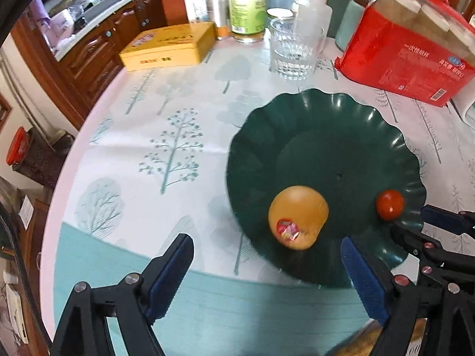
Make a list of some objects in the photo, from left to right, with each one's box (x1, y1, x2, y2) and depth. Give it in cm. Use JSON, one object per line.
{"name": "yellow box", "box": [120, 22, 216, 71], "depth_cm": 27.6}
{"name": "dark green scalloped plate", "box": [226, 89, 426, 287], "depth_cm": 24.4}
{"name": "yellow pear", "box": [268, 186, 329, 250], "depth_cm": 16.1}
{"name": "clear glass cup", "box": [270, 18, 324, 81], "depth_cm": 26.8}
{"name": "orange cherry tomato", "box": [375, 189, 405, 221], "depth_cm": 19.3}

